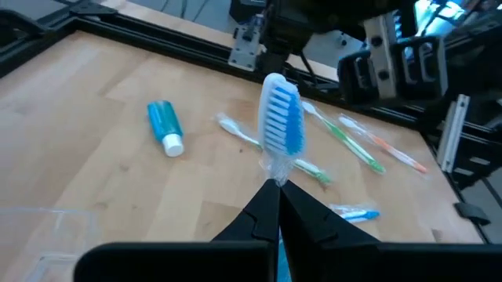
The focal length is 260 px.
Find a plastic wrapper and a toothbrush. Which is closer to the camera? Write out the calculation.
Plastic wrapper: pixel (236, 128), depth ≈ 38.8 cm
Toothbrush: pixel (346, 120), depth ≈ 49.1 cm
Comparison: 38.8 < 49.1
Closer: plastic wrapper
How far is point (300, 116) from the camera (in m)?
0.10
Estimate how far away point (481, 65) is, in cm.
44.7
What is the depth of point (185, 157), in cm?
33.2
